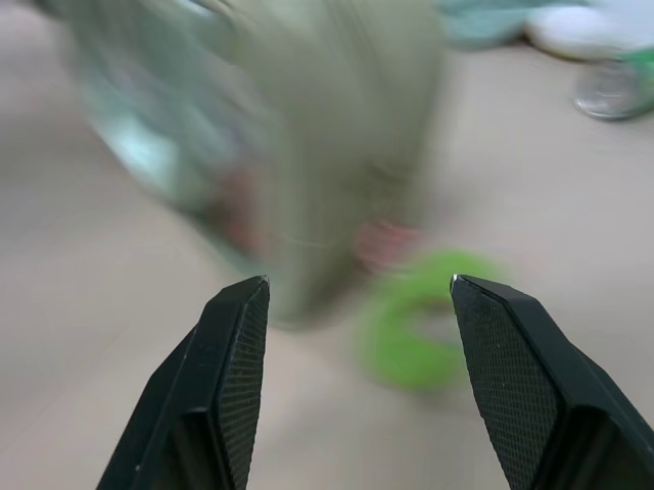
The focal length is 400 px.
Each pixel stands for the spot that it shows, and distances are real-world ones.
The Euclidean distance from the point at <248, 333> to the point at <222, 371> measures 0.014 m.
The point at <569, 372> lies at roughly 0.062 m from the camera.
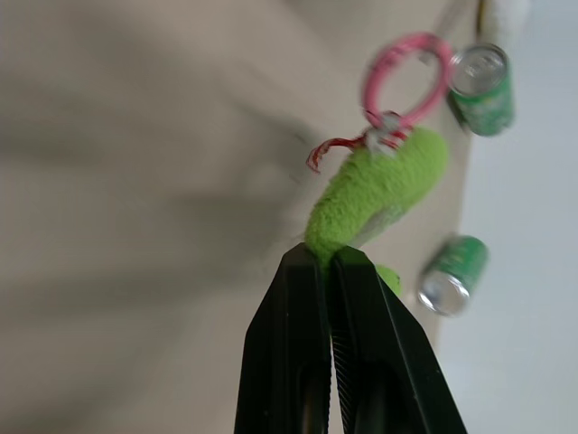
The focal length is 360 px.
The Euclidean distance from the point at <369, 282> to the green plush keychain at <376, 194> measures 0.025 m.
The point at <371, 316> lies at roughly 0.067 m from the camera.
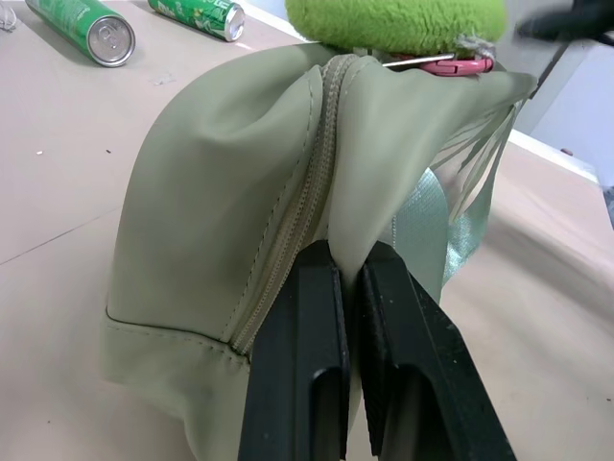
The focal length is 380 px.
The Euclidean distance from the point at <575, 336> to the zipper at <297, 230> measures 0.309 m.
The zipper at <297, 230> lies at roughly 0.098 m from the camera.
